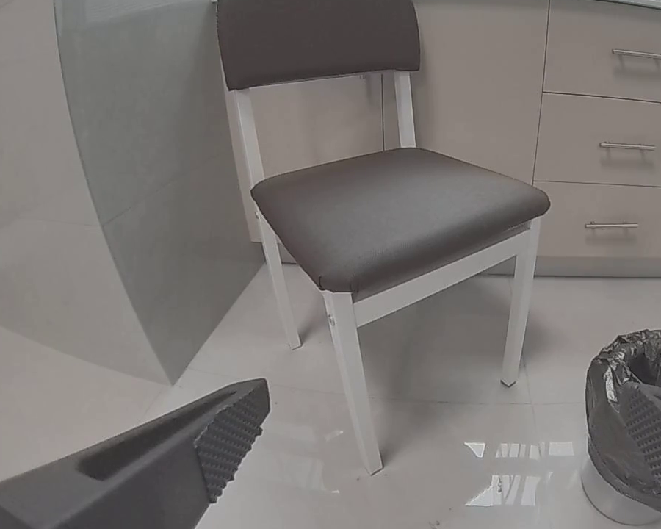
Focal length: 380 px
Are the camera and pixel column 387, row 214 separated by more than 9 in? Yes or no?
Yes.
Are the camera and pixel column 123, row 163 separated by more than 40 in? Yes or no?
No.
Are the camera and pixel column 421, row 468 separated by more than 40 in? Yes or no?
No.
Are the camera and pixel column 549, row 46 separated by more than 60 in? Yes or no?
No.
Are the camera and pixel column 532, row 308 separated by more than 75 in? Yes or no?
No.
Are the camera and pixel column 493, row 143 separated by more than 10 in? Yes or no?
Yes.
